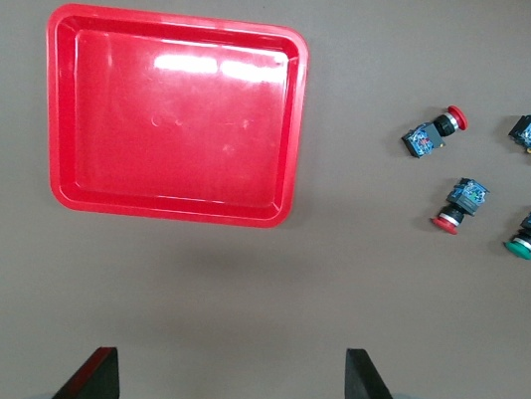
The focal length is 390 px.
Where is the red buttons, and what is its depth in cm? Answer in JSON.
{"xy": [435, 133], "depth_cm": 51.4}
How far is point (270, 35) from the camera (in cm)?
48.3
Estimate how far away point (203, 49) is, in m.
0.512
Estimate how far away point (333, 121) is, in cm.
53.6
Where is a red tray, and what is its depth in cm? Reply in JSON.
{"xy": [174, 113], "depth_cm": 53.0}
